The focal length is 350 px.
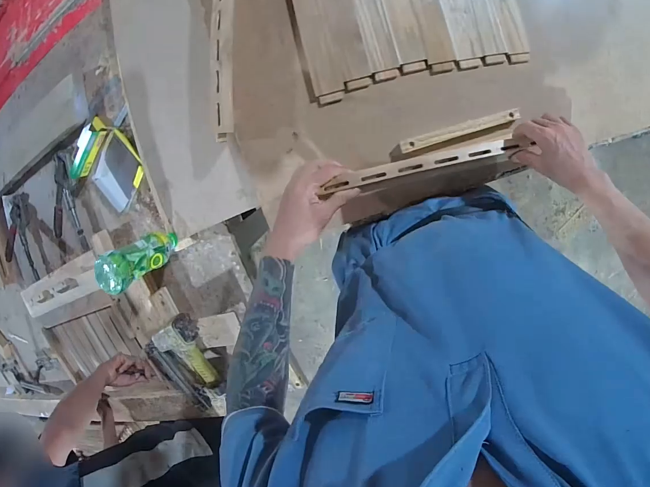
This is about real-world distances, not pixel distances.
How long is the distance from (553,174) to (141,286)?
80.5 centimetres

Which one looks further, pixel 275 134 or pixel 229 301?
pixel 229 301

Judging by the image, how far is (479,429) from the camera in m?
0.157

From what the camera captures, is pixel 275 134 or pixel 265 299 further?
pixel 275 134

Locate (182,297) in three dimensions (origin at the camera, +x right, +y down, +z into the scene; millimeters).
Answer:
(-327, 122, 743)

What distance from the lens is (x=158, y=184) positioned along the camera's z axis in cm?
63.0

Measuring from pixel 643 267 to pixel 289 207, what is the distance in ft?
1.475

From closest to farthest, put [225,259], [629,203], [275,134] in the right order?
[629,203]
[275,134]
[225,259]

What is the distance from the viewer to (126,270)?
0.461 m

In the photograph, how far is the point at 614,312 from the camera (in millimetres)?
214

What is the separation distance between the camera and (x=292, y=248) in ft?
1.444

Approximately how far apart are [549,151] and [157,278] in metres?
0.788

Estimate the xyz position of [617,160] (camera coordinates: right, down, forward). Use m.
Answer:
(1.407, -0.397, 1.232)

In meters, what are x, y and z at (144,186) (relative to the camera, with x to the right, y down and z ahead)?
(-0.395, -0.113, 0.677)

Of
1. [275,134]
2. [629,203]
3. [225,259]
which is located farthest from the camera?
[225,259]

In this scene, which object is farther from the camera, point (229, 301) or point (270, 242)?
point (229, 301)

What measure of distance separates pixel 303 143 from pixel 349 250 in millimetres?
196

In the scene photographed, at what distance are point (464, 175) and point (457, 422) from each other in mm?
397

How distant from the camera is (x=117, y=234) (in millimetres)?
752

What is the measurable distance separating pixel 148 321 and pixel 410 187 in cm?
65.0

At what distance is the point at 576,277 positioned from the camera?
0.275 metres

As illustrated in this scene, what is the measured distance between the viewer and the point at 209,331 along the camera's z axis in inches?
27.55

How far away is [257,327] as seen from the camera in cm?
41.1
